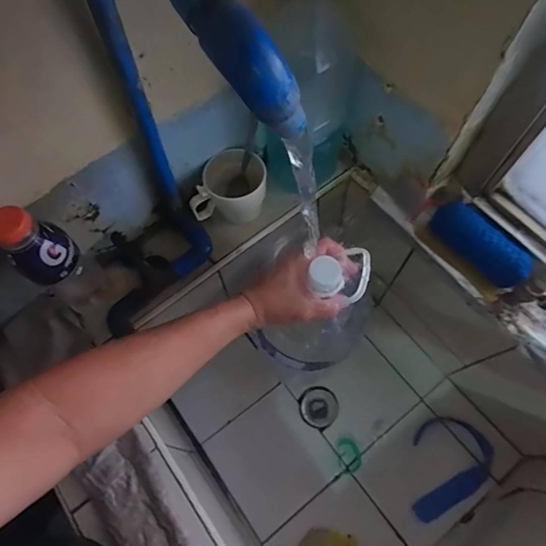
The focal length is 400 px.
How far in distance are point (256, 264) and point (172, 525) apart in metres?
0.374

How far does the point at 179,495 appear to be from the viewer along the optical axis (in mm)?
482

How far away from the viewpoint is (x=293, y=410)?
0.809 metres

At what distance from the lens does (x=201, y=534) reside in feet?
1.529

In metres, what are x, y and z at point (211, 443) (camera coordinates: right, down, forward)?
(-0.119, 0.329, 0.778)

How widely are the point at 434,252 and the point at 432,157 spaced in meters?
0.162

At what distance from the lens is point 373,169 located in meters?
0.631

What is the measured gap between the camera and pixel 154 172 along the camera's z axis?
0.514m

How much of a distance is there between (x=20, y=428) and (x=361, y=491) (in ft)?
2.079

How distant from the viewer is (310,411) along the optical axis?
81.0cm

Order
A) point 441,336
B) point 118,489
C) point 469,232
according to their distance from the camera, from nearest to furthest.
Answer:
point 118,489, point 469,232, point 441,336

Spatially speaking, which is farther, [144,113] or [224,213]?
[224,213]

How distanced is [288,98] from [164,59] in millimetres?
297

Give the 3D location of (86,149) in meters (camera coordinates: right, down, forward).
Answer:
(-0.235, -0.155, 0.507)

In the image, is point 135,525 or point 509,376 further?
point 509,376

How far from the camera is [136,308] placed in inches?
21.97

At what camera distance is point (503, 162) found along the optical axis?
51.2cm

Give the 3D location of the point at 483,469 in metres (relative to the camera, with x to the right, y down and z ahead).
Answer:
(0.388, 0.361, 0.742)

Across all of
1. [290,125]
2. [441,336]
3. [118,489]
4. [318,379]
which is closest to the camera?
[290,125]

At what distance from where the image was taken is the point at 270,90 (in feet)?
0.580

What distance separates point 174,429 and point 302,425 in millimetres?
248

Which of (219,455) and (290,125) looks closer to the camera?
(290,125)

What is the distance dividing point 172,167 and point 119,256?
16.2cm
